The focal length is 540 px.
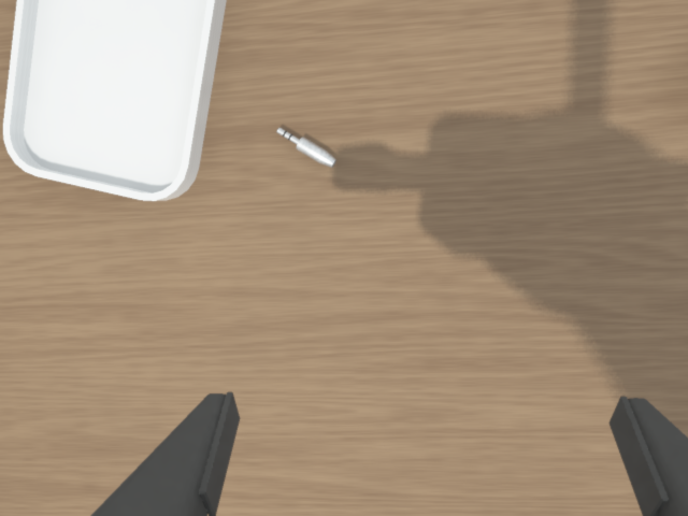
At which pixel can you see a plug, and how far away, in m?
(310, 148), 0.285 m

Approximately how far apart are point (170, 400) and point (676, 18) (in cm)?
33.8

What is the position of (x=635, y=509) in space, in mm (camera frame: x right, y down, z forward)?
(158, 136, 284)

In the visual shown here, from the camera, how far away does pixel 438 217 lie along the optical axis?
0.934ft

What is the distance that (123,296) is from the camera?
1.058ft

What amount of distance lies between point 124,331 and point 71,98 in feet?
0.441

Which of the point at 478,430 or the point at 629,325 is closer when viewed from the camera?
the point at 629,325

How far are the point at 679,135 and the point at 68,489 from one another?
1.319 feet

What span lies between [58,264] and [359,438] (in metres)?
0.202

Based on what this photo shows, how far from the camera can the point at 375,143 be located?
28.6cm

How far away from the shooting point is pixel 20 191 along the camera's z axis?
1.071 ft

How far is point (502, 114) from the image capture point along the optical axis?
27.3 centimetres

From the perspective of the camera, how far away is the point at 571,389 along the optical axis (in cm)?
28.2

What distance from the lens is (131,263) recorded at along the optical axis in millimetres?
319

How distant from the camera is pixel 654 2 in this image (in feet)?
0.832

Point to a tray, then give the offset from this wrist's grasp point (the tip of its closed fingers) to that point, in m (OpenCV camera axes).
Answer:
(112, 92), offset (-0.148, -0.129, 0.167)

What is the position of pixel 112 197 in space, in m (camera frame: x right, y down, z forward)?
(-0.131, -0.035, 0.316)
